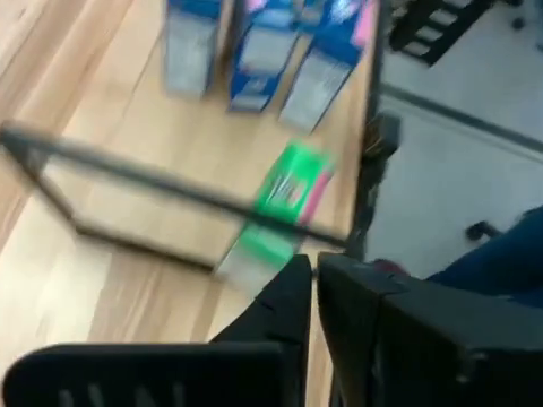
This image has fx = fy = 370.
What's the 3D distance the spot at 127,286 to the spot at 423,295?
Roughly 0.320 m.

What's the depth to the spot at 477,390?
I'd estimate 0.037 m.

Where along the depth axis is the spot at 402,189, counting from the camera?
Roughly 1.393 m.

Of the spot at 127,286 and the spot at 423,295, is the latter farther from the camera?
no

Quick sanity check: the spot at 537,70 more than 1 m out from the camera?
yes

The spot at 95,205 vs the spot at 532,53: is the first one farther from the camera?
no

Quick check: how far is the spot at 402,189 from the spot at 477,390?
About 1.440 m apart.

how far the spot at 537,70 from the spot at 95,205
Approximately 2.422 m.

